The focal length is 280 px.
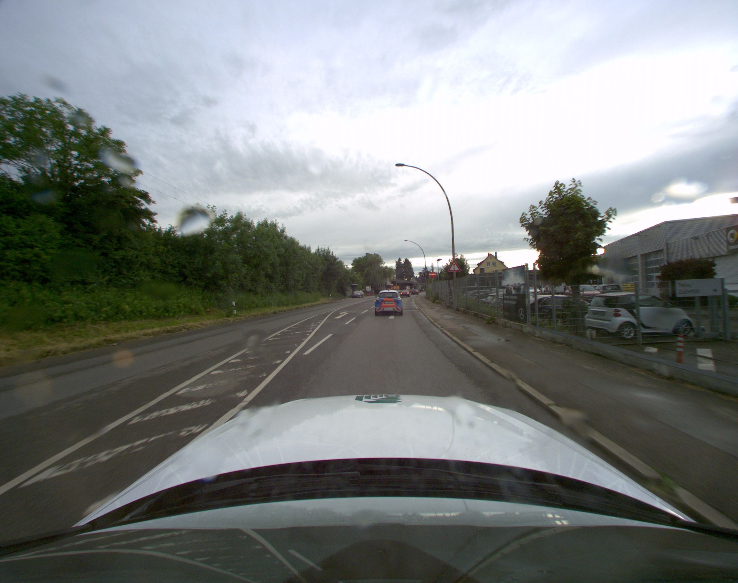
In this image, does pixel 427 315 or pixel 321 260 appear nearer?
pixel 427 315

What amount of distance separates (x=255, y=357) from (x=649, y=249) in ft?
118

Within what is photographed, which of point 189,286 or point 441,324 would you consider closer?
point 441,324

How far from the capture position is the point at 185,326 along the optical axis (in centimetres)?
1184

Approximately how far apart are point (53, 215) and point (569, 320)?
18936 millimetres

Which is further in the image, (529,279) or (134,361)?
(529,279)

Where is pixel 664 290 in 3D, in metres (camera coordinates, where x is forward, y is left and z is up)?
(8.37, -8.79, -0.02)

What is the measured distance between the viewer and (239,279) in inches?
790

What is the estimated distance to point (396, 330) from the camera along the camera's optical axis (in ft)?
34.3

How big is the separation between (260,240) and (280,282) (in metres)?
6.73

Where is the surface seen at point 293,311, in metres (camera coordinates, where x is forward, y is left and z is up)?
(21.34, 6.20, -1.68)

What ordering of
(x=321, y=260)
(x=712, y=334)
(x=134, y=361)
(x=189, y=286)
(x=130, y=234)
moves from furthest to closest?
(x=321, y=260) → (x=189, y=286) → (x=130, y=234) → (x=712, y=334) → (x=134, y=361)

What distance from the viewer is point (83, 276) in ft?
35.4

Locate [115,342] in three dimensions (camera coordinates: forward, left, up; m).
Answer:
(8.74, 8.19, -1.63)

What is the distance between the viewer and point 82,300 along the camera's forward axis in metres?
9.83

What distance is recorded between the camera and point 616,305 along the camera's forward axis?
841 centimetres

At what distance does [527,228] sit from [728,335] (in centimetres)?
659

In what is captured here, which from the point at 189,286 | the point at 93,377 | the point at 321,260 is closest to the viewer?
the point at 93,377

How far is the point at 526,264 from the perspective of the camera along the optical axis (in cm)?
847

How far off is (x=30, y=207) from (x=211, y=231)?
297 inches

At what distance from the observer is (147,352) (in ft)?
23.7

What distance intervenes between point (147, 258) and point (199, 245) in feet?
11.0

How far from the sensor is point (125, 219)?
1349 centimetres
